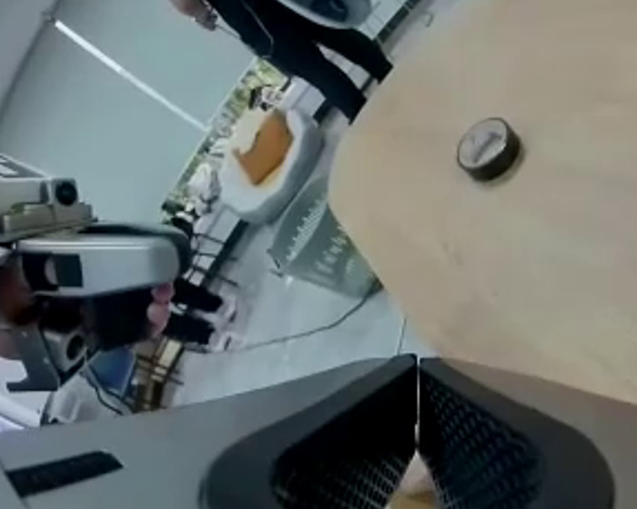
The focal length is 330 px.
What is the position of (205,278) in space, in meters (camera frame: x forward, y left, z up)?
(3.108, 1.006, -0.225)

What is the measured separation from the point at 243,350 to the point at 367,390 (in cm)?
201.0

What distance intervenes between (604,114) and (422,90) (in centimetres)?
29.9

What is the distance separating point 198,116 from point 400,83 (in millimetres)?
2834

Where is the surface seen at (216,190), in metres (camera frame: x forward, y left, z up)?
(2.931, 0.887, 0.529)

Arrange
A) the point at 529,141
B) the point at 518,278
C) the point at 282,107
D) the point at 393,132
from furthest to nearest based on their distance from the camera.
the point at 282,107, the point at 393,132, the point at 529,141, the point at 518,278

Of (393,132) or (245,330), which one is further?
(245,330)

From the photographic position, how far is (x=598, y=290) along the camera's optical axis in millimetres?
138

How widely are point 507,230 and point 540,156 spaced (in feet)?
0.21

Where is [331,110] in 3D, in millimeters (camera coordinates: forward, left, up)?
(2674, -70, 1195)

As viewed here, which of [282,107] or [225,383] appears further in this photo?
[282,107]

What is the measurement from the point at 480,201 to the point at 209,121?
3113mm

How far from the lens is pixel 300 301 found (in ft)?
5.24

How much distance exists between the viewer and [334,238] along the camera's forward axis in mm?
1001

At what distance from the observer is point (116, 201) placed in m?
3.13

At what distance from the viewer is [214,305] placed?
2482 millimetres

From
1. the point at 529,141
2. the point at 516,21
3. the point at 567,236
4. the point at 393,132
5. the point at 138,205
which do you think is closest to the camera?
the point at 567,236

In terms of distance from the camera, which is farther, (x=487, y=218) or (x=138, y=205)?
(x=138, y=205)

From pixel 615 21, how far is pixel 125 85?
3.38m

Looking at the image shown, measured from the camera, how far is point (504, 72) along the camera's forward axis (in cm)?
27.7

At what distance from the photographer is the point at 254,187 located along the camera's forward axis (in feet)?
8.42

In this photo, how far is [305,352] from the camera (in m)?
1.38

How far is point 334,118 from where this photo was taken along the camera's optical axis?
2533 mm
